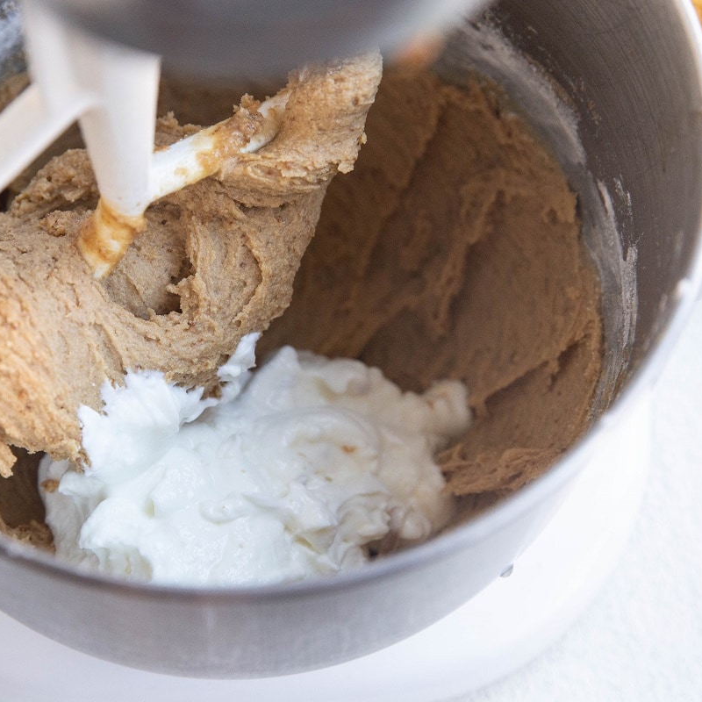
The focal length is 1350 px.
(1) Estimate the distance that separates the dollop of yogurt at (254, 474) and point (482, 154). Round it.
Solution: Approximately 11 cm.
(2) Estimate the distance that separates point (446, 473) and point (604, 515). Round it.
Solution: Approximately 5 cm.
(3) the depth at the dollop of yogurt? Round it.
Solution: Roughly 34 cm.
(4) In this picture, how far from the camera is point (249, 543)? Round it.
Solution: I'd estimate 33 cm.
(5) Point (446, 473) is how far from the camera? Round it.
Solution: It's 36 cm away.
